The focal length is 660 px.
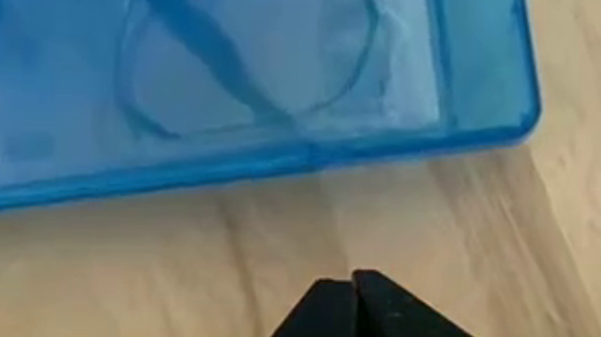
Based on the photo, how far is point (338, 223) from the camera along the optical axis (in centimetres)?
16.2

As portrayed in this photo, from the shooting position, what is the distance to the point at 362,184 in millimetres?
163

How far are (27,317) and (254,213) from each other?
0.065 m

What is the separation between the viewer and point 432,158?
162 mm

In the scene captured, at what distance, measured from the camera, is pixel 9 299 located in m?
0.172

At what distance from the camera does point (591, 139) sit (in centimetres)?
15.7

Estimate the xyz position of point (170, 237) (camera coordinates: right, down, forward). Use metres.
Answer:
(-0.033, 0.018, 0.167)

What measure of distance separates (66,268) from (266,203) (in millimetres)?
55

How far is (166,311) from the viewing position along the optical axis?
0.164 m

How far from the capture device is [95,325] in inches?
6.56

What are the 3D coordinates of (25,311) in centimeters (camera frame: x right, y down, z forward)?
(-7.1, 3.7, 17.1)

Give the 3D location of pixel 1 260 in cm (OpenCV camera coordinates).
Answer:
(-7.9, 2.4, 17.5)

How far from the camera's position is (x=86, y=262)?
0.557ft

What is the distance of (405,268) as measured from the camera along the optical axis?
0.159 meters
